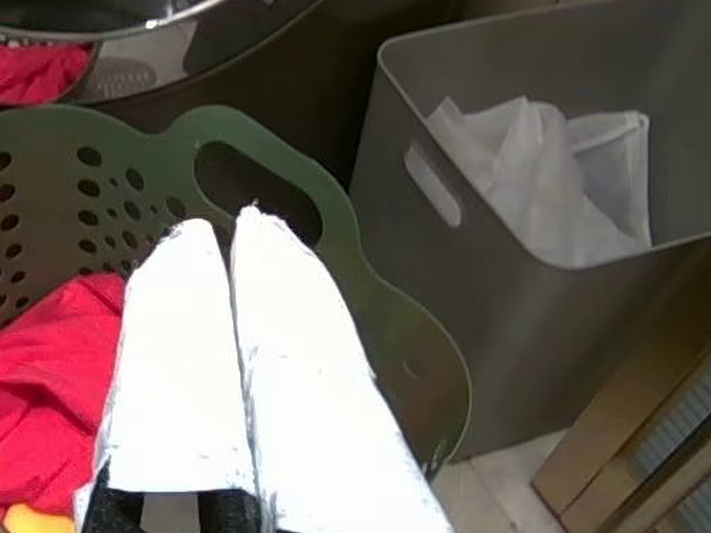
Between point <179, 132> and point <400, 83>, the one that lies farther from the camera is point <400, 83>.
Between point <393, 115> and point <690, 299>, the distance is 10 inches.
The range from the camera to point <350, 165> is 35 inches.
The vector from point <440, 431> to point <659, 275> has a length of 9 inches.
